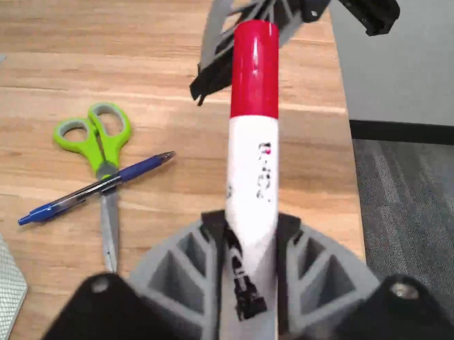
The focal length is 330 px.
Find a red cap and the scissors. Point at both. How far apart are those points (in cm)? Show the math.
Red cap: pixel (257, 37), depth ≈ 12.0 cm
Scissors: pixel (101, 148), depth ≈ 32.7 cm
Offset across the image ≈ 16.2 cm
Depth offset = 32.7 - 12.0 = 20.7 cm
Straight-line distance = √(offset across the image² + depth offset²) = √(16.2² + 20.7²) = 26.3 cm
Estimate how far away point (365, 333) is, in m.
0.06
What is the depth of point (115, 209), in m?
0.27
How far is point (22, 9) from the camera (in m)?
0.64
